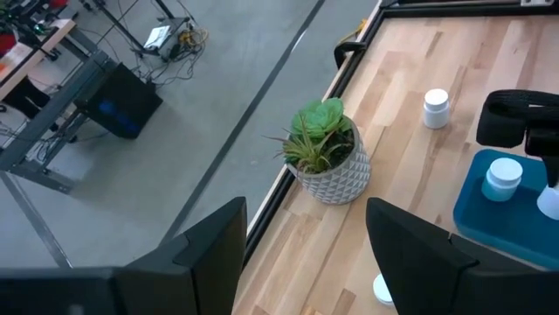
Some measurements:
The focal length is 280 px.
If we only count the gripper's forward direction, how far is the bottle cap seen at (505,169) from the fingertips? Give it in centimetres. -> Estimated 26.5 centimeters.
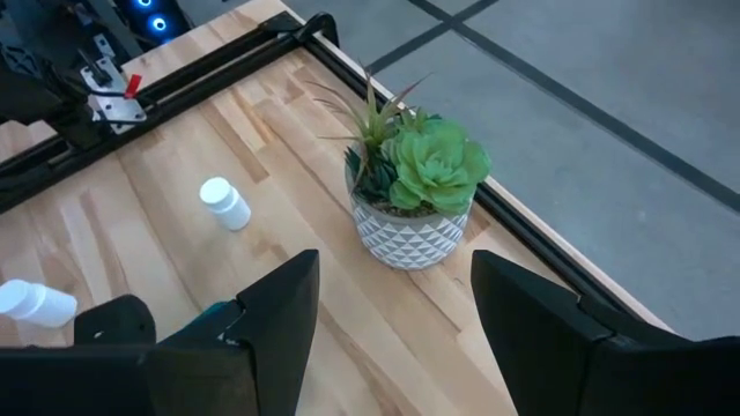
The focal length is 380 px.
If we only count the gripper's forward direction, how far is the plant pot seen at (409,243) from the fingertips? Give it in centimetres. -> Estimated 24.1 centimeters.
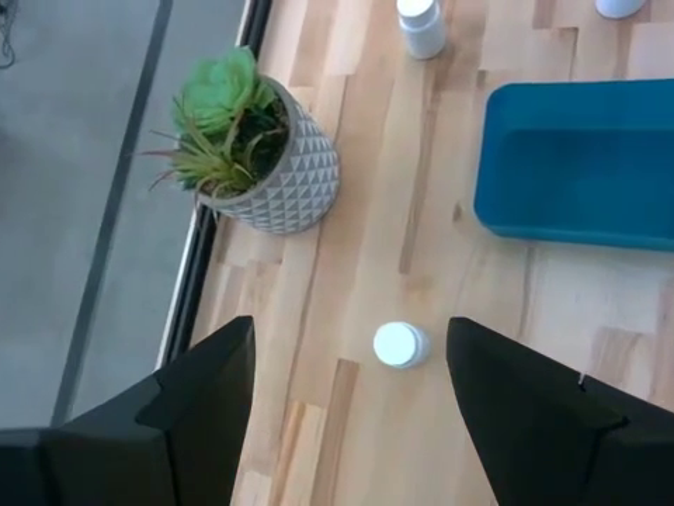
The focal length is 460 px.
If we only count the gripper's forward direction, how far is the bottle seen at (421,35) from the fingertips? Give it in centimetres. -> Estimated 41.5 centimeters.
